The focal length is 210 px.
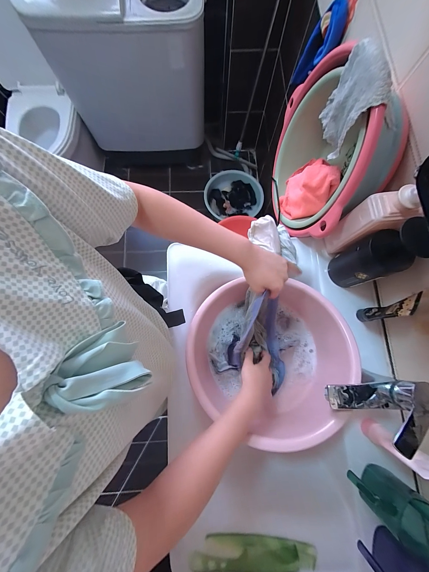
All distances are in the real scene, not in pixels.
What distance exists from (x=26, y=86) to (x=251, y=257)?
1.803 m

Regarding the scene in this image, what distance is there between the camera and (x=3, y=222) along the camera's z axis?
0.158m

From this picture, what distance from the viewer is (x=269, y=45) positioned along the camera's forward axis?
1.070 meters

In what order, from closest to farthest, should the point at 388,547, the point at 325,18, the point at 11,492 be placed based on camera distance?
the point at 11,492, the point at 388,547, the point at 325,18

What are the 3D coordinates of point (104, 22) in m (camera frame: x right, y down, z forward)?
(-0.437, -1.045, 0.835)

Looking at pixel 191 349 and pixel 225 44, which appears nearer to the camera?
pixel 191 349

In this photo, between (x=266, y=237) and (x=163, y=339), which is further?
(x=266, y=237)

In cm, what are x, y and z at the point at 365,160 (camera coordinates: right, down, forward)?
(26.1, -21.7, 36.3)

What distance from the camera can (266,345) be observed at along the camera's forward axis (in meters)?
0.509

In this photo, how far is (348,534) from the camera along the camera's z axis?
41.3 cm

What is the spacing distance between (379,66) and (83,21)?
1.168 metres

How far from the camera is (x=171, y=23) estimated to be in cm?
84.6

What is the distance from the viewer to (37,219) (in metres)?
0.168

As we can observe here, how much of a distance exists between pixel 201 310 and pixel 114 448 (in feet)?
1.032

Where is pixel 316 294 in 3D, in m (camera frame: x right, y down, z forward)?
(0.237, 0.021, 0.488)

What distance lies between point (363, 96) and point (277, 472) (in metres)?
0.790

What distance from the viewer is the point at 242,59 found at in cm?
113.4

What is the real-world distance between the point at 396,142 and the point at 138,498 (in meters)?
0.698

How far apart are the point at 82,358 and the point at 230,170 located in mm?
1575

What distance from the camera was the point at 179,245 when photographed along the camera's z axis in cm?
54.6

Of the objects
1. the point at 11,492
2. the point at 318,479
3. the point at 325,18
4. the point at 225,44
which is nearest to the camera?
the point at 11,492

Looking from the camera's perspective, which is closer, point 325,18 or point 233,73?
point 325,18

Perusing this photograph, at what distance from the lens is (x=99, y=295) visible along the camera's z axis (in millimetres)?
213
